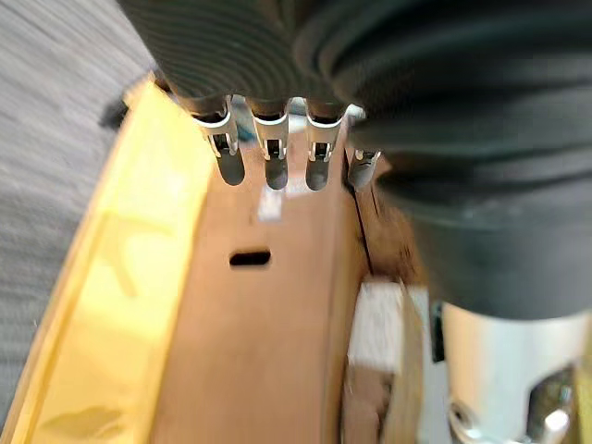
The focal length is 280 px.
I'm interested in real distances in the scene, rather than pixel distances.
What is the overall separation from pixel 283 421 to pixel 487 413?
28.5cm

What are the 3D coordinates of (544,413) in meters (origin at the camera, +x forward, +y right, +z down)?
(0.055, 0.048, 0.036)

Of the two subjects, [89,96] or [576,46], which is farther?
[89,96]

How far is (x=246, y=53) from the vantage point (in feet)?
0.232

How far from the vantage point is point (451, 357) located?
2.57 inches

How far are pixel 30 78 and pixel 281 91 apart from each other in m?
0.652

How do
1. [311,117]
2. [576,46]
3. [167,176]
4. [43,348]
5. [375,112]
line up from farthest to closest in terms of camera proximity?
1. [167,176]
2. [43,348]
3. [311,117]
4. [375,112]
5. [576,46]

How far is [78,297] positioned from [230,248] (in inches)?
7.68

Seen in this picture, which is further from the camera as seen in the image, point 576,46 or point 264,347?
point 264,347

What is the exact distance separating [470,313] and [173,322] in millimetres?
464

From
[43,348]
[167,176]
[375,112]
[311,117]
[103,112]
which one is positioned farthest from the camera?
[103,112]

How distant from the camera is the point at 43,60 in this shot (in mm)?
492

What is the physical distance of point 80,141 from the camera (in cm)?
54.1

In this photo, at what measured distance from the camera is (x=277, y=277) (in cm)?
35.8

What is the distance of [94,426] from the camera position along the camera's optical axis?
1.116 ft

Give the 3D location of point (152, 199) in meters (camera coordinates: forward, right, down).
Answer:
(0.441, -0.239, -0.051)

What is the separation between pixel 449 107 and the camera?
0.153 feet

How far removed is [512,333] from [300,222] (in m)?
0.320

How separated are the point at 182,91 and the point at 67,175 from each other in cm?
59.2

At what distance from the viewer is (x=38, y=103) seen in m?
0.487

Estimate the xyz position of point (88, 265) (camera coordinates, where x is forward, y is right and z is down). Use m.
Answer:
(0.369, -0.283, 0.045)

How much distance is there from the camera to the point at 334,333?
0.961 ft

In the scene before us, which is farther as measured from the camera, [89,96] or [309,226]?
[89,96]
